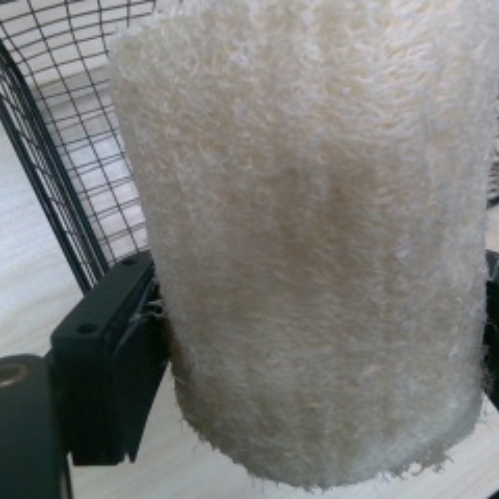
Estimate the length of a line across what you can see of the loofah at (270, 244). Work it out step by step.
True size ~ 4.4 cm
Endpoints: (150, 244), (483, 244)
Size in the image = 483 - 150 = 333 px
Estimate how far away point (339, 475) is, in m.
0.061
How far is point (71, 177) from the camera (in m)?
0.235
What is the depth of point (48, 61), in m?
0.232
